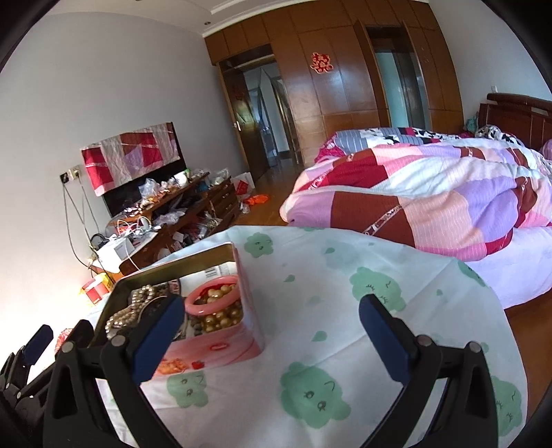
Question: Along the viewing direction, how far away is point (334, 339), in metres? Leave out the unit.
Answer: 0.160

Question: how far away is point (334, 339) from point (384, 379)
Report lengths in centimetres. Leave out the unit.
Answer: 5.9

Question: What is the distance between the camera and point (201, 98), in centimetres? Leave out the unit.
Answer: 216.4

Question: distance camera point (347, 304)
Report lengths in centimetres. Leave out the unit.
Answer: 18.7

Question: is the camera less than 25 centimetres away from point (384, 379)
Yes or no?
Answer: Yes

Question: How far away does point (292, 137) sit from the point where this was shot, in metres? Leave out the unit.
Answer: 3.707

